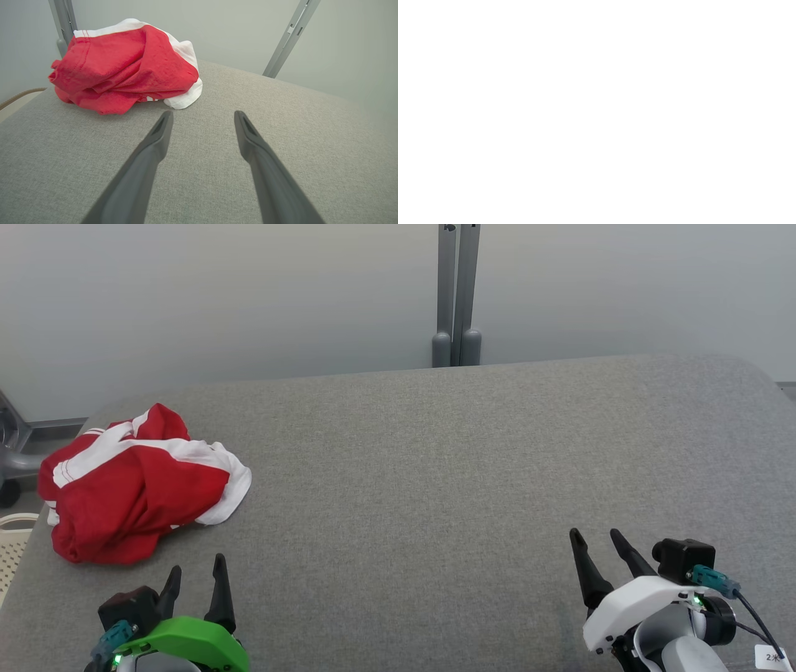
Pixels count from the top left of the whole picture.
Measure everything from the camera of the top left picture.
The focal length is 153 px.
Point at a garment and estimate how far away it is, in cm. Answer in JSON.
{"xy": [124, 66], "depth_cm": 20.4}
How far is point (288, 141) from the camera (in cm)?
26.9
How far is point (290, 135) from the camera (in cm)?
28.1
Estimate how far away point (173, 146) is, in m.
0.219
